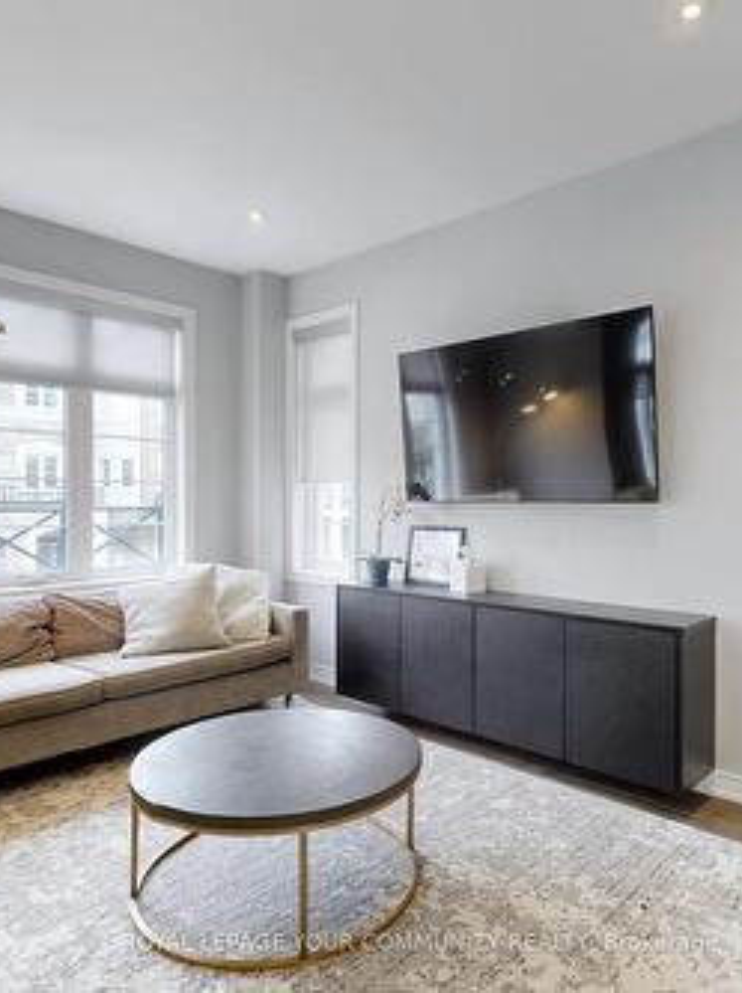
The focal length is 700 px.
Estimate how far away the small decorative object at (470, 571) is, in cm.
366.9
